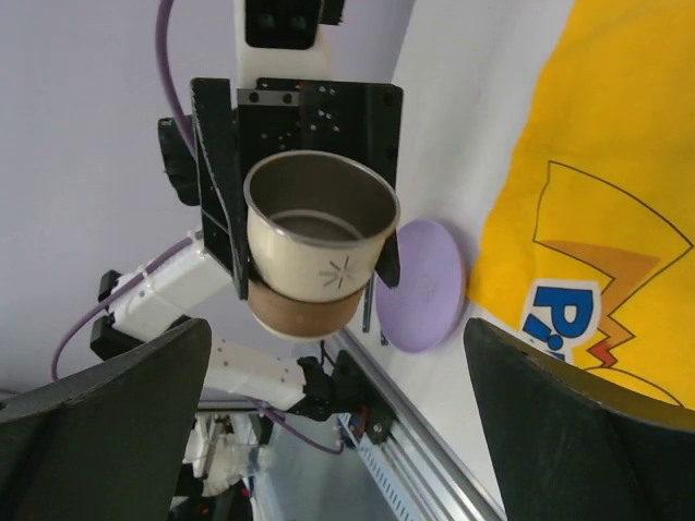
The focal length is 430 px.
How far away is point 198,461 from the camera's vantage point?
1514 millimetres

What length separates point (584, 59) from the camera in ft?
1.495

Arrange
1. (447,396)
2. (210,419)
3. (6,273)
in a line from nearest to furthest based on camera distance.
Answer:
(447,396) → (6,273) → (210,419)

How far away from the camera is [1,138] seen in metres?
0.670

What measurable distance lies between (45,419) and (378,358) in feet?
2.252

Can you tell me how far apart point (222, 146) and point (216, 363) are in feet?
1.248

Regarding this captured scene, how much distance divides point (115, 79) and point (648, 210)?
769mm

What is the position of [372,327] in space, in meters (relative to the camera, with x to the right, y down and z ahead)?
(0.044, 0.119, 0.755)

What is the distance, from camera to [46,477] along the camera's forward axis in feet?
0.214

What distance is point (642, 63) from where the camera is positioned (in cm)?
40.1

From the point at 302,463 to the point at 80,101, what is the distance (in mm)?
811

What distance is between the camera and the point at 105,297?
0.457 meters

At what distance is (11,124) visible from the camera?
66.7cm

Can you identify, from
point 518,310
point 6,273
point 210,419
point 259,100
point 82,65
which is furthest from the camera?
point 210,419

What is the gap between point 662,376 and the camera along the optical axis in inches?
13.95

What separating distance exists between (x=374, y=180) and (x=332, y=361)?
68.4cm

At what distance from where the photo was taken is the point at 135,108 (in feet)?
2.380

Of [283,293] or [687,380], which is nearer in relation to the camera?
[283,293]

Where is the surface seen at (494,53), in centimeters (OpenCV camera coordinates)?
(20.0, -28.1, 57.9)

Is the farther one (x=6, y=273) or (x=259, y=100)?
(x=6, y=273)

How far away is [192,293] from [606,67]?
0.478m

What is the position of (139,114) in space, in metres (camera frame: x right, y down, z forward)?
(-0.358, -0.250, 0.730)

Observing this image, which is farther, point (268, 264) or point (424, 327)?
point (424, 327)
